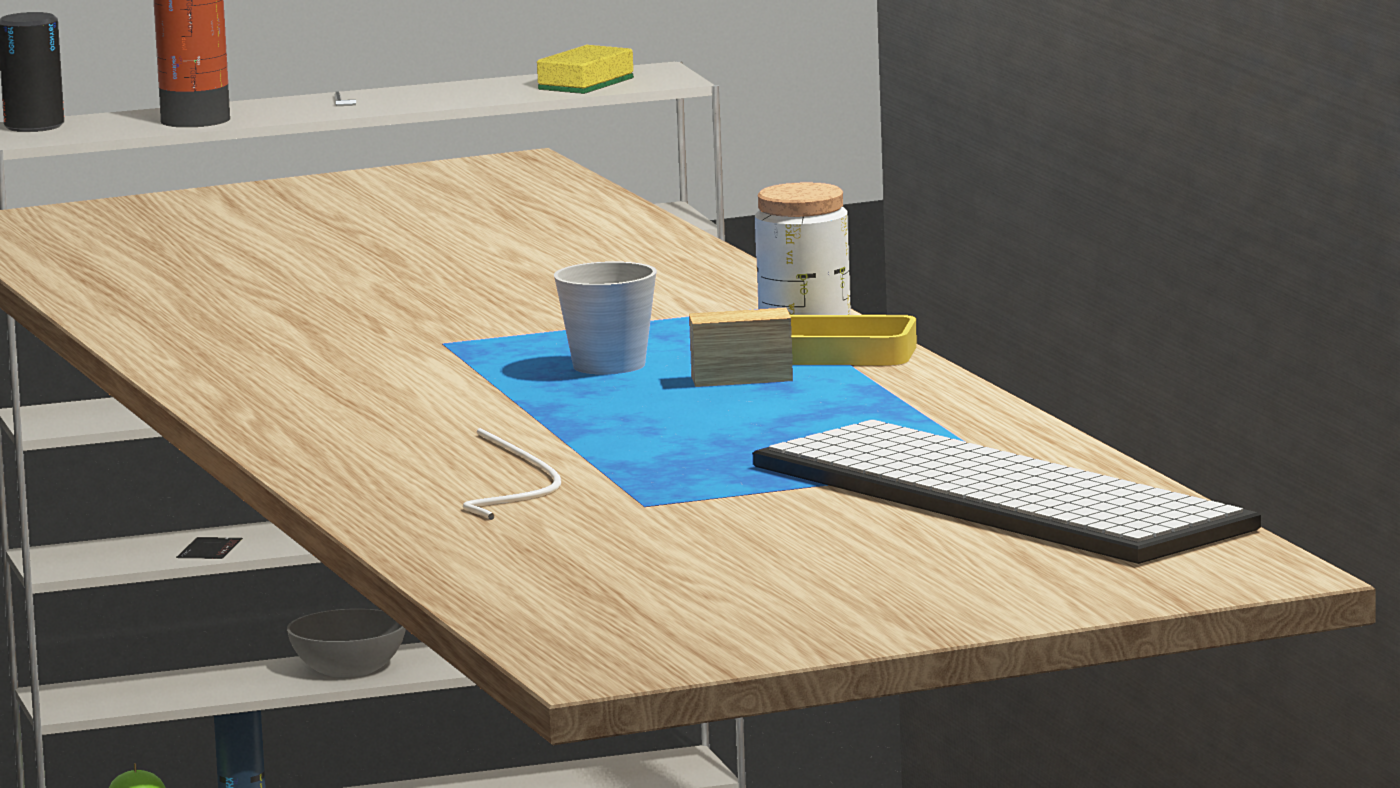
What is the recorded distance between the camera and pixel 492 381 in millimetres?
5293

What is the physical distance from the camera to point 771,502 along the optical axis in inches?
192.09

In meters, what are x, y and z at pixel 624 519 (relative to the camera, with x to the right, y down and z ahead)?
(-0.058, 0.097, 4.847)

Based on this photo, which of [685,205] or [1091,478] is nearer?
[1091,478]

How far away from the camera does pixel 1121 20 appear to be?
5.774 metres

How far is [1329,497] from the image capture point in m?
5.480

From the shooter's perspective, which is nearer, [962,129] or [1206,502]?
[1206,502]

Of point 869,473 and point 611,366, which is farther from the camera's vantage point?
point 611,366

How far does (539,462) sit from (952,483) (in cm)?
36.0

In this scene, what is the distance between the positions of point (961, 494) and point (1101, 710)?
123.6 cm

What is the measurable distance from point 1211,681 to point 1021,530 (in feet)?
3.436

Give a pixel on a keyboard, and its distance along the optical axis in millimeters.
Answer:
(1008, 491), 4816 millimeters

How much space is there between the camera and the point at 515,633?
4550 millimetres

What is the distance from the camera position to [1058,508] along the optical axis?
4.761m

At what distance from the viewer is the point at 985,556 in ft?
15.432

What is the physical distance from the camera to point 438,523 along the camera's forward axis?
4856 mm

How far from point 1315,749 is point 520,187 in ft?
3.303

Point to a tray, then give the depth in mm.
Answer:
[852,339], 5295 mm

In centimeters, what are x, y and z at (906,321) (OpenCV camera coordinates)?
(17.6, -6.2, 535.9)
